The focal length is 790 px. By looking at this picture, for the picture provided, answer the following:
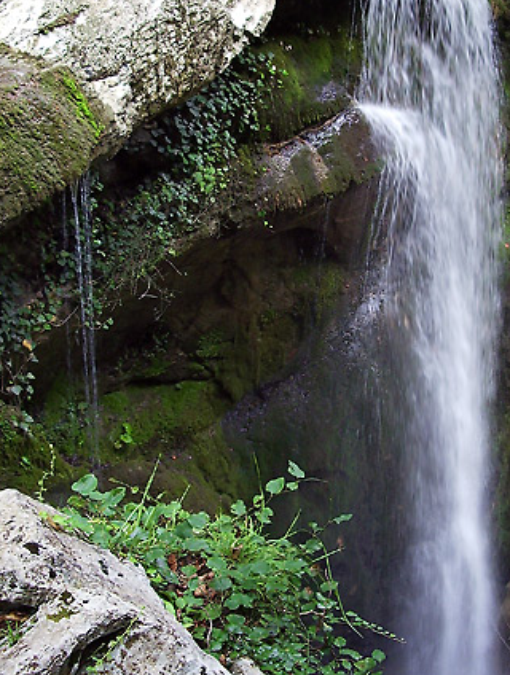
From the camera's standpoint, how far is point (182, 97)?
4.51 m

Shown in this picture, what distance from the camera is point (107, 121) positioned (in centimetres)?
411

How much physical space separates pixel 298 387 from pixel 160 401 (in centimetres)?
103

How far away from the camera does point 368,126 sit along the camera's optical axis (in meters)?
5.58

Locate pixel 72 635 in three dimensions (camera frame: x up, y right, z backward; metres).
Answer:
(-0.92, -0.56, -2.55)

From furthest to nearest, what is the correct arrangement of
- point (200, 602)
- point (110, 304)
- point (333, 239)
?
point (333, 239) > point (110, 304) > point (200, 602)

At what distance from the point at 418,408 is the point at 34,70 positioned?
3.80 m

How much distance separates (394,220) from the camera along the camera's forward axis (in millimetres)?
5833

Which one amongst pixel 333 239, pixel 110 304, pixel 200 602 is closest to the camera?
pixel 200 602

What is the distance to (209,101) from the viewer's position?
4929 mm

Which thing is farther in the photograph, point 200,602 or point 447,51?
point 447,51

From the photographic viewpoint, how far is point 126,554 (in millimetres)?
3552

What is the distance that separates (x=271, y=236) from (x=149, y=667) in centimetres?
335

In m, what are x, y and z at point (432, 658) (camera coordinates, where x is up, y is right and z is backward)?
(-2.59, 1.44, -6.47)

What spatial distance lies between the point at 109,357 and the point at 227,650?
7.08ft

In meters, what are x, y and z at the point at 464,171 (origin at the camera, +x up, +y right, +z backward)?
(1.36, 1.71, -6.24)

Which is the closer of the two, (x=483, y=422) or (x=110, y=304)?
(x=110, y=304)

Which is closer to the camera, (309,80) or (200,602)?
(200,602)

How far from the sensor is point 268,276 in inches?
221

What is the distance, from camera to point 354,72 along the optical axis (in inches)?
220

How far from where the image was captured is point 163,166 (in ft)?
15.9

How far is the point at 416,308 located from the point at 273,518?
1.94 m

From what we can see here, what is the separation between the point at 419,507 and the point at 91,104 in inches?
158
